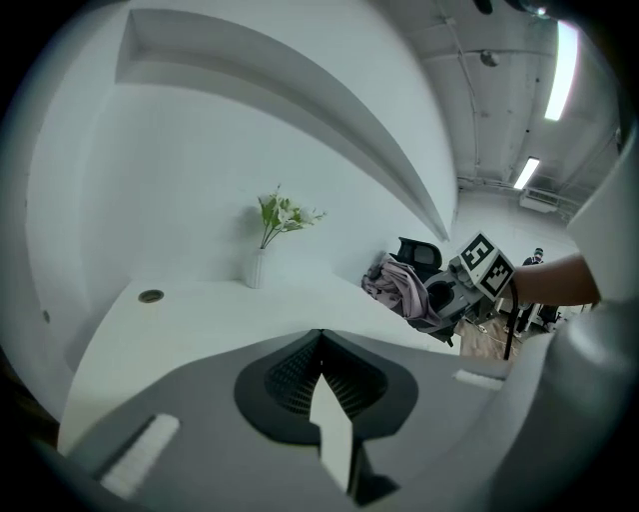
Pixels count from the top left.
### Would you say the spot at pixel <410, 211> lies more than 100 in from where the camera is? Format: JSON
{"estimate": false}

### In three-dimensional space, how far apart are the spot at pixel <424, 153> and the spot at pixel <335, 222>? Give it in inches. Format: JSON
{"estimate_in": 38.7}

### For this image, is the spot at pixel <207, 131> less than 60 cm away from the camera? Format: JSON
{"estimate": true}

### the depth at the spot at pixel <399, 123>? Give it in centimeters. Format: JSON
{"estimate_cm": 58.9}

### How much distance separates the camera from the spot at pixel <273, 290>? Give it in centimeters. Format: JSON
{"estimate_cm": 45.9}

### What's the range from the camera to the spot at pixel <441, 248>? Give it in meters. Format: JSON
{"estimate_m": 3.108}

